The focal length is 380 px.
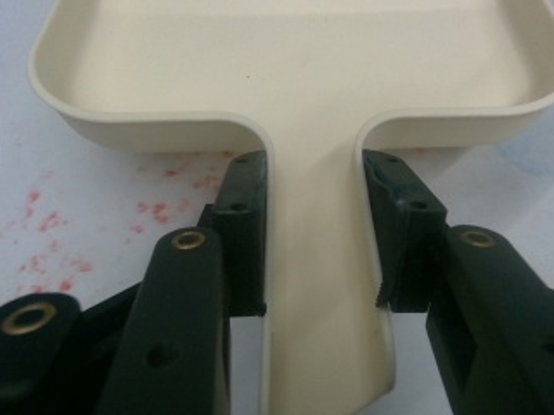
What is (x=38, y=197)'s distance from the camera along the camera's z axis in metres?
0.154

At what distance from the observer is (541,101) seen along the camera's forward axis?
0.094m

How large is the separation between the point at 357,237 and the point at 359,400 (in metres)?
0.039

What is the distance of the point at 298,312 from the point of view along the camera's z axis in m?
0.095

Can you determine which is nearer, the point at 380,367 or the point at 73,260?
the point at 380,367

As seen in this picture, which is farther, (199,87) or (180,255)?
(199,87)

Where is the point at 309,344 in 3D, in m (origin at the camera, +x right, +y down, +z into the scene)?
(0.008, 0.033, 0.091)

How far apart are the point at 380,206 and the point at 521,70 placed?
8.9cm

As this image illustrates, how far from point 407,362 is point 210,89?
116 millimetres

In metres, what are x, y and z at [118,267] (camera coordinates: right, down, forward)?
(-0.059, 0.022, 0.142)

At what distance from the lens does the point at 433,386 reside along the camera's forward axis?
120 millimetres

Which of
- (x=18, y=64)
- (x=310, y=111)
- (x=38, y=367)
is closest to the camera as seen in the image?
(x=38, y=367)

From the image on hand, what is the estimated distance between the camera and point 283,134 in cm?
12.2

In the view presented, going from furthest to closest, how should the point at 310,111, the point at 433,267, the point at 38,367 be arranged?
1. the point at 310,111
2. the point at 433,267
3. the point at 38,367

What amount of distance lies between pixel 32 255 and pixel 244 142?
10.0 cm

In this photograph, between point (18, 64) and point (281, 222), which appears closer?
point (281, 222)

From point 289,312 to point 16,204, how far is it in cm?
12.6

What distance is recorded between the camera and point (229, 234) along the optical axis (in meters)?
0.071

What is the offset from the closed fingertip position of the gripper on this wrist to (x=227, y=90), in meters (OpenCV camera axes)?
(-0.027, -0.037, 0.027)

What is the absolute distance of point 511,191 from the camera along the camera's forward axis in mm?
141

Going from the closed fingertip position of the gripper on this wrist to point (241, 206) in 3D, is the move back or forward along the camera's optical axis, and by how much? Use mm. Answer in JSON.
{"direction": "back", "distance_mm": 35}

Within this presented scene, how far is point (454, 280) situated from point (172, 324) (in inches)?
1.81

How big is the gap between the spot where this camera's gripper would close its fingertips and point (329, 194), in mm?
6

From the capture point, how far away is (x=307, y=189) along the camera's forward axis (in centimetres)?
11.0

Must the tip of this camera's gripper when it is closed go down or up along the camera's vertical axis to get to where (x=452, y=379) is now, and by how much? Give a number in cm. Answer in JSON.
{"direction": "down", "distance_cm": 3.5}

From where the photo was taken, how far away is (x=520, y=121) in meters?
0.099

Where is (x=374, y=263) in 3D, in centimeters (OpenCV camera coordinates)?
(2.2, 1.3, 8.4)
